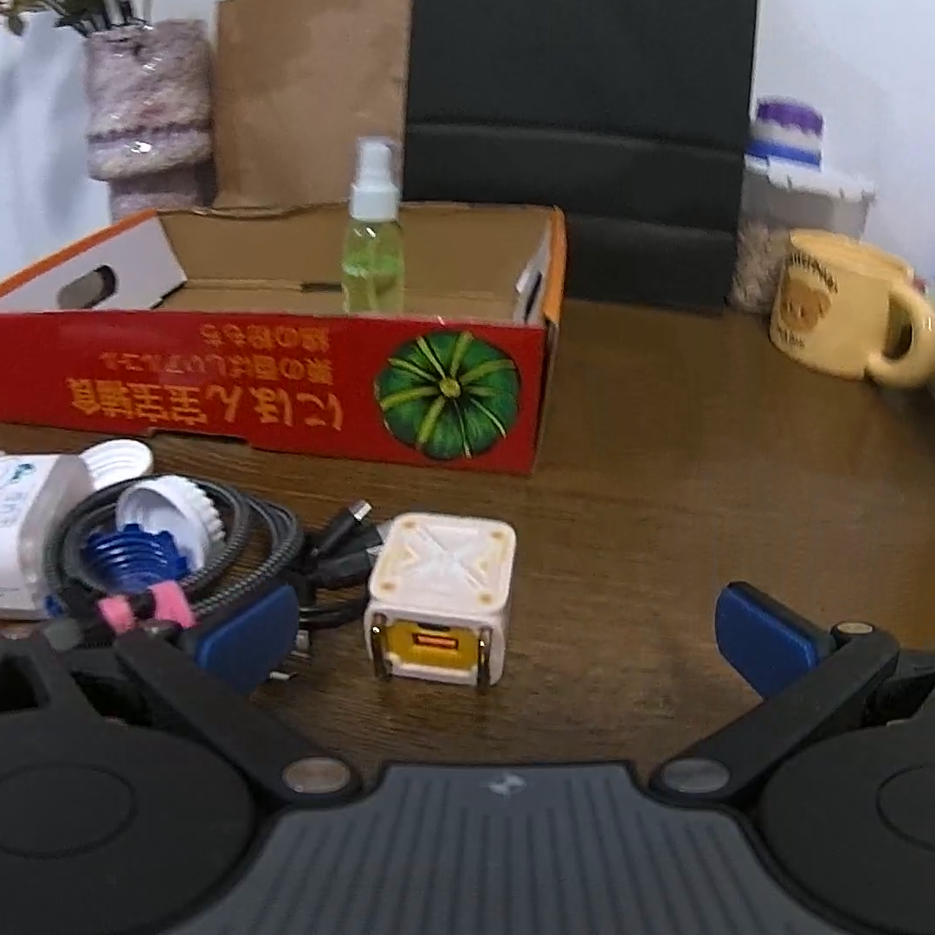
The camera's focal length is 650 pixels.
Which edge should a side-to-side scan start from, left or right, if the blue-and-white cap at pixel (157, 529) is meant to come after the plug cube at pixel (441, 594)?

Right.

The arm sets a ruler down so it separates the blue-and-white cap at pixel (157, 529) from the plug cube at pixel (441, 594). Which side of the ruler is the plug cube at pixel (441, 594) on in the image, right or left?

Right.

